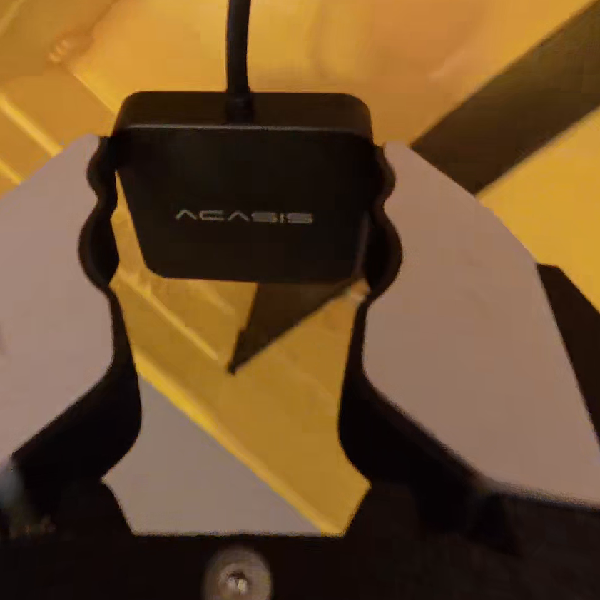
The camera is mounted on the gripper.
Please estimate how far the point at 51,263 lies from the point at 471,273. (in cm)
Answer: 6.4
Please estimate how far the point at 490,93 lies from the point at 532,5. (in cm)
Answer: 3.6
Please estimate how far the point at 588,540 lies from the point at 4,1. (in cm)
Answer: 17.4
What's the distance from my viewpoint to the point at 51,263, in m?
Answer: 0.086
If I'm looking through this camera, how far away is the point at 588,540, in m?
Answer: 0.065
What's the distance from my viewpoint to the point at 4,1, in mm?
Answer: 143
